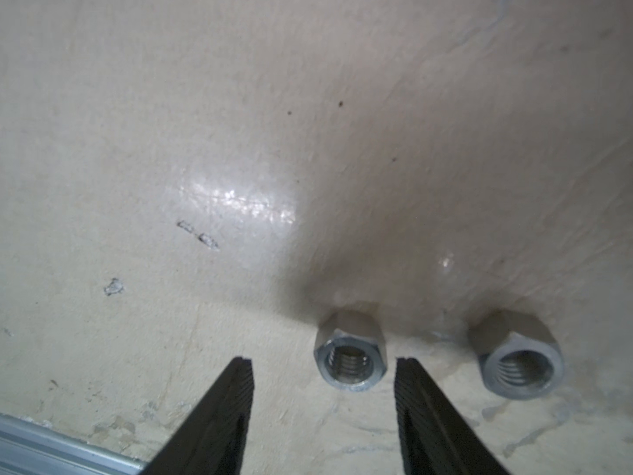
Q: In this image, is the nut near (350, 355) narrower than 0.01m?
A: no
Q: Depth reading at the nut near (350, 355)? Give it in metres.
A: roughly 0.112m
